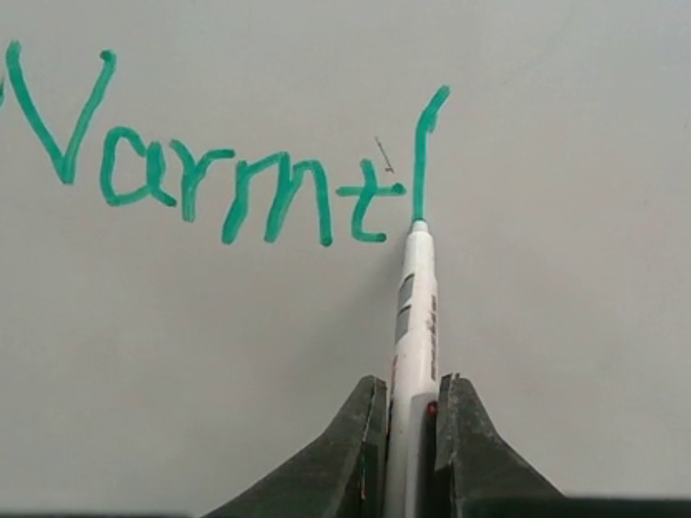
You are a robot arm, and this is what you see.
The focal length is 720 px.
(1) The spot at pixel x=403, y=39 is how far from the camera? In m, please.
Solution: 0.191
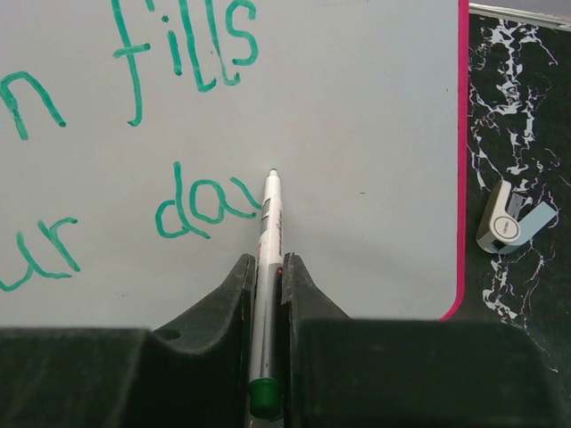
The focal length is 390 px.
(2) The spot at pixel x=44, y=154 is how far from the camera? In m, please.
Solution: 0.179
